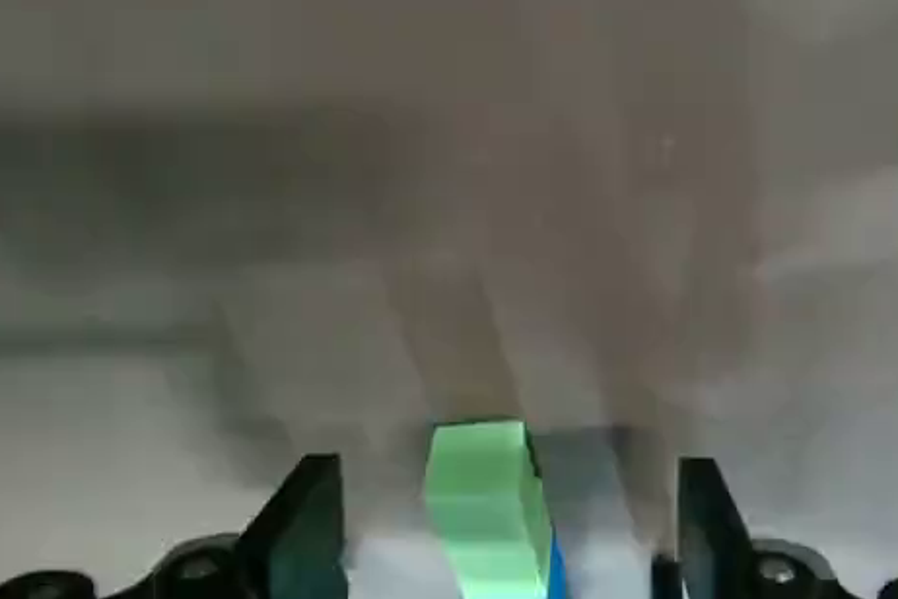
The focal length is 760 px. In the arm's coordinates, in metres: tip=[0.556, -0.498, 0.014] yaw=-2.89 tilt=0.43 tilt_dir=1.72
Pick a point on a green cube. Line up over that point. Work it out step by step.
Green cube: at (484, 512)
Where the gripper would land: (513, 482)
Error right in the image ≈ -0.005 m
Error up in the image ≈ 0.001 m
Image right, in the arm's axes = (cos(yaw), sin(yaw)) = (cos(-2.89), sin(-2.89)) = (-0.969, -0.249)
Image up, in the arm's axes = (-sin(yaw), cos(yaw)) = (0.249, -0.969)
Move = error right × image right + error up × image up = -0.005 × (-0.969, -0.249) + 0.001 × (0.249, -0.969) = (0.005, 0.000) m
New position = tip + move = (0.556, -0.498) + (0.005, 0.000) = (0.561, -0.498) m
Length of the move = √(0.005² + 0.000²) = 0.005 m
Already lined up (within 0.02 m)? 0.005 < 0.02, so yes
